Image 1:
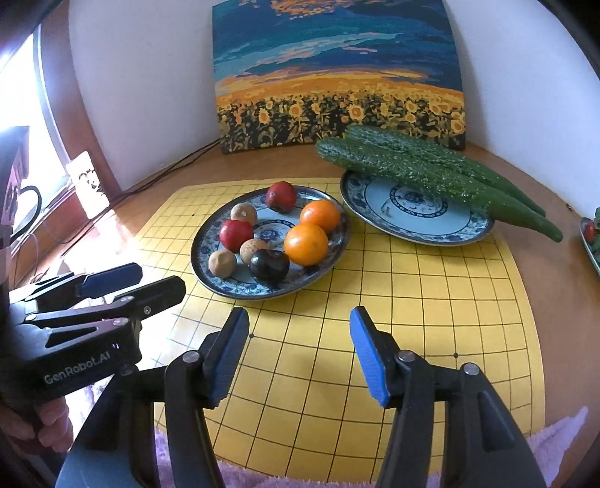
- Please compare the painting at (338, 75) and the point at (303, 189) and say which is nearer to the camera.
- Between the point at (303, 189) and the painting at (338, 75), the nearer to the camera turns out to be the point at (303, 189).
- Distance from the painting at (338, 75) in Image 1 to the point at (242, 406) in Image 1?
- From the point at (242, 406) in Image 1 to the painting at (338, 75) in Image 1 it is 0.468 m.
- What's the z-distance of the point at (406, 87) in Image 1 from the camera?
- The depth of the point at (406, 87) in Image 1 is 0.300 m.
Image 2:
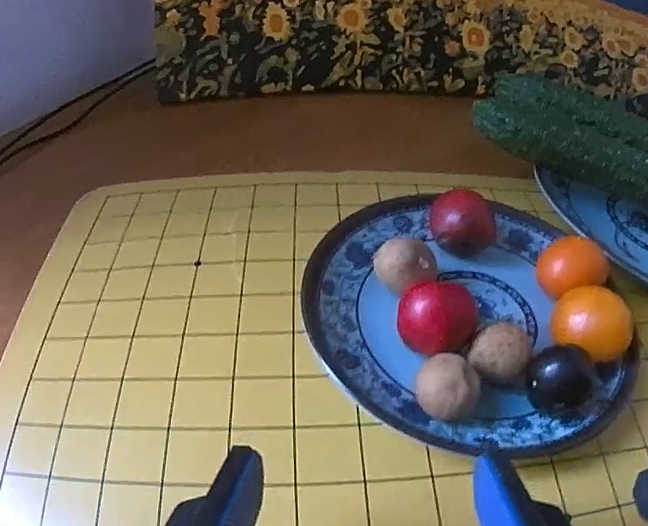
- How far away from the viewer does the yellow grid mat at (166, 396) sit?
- From the look of it, the yellow grid mat at (166, 396) is 0.174 m from the camera.
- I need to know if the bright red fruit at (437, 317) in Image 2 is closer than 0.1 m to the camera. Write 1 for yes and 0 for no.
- 0
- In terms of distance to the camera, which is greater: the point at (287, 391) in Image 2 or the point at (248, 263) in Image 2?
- Between the point at (287, 391) in Image 2 and the point at (248, 263) in Image 2, the more distant from the lens is the point at (248, 263) in Image 2.
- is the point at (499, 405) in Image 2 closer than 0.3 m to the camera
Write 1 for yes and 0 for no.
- 1
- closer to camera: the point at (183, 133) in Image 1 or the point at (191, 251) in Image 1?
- Between the point at (191, 251) in Image 1 and the point at (183, 133) in Image 1, the nearer to the camera turns out to be the point at (191, 251) in Image 1.
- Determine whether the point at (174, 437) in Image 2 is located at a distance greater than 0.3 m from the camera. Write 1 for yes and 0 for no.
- 0
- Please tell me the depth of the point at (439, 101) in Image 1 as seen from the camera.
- The depth of the point at (439, 101) in Image 1 is 0.295 m.
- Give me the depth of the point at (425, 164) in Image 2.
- From the lens, the point at (425, 164) in Image 2 is about 0.307 m away.
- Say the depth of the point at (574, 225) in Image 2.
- From the lens, the point at (574, 225) in Image 2 is about 0.225 m away.
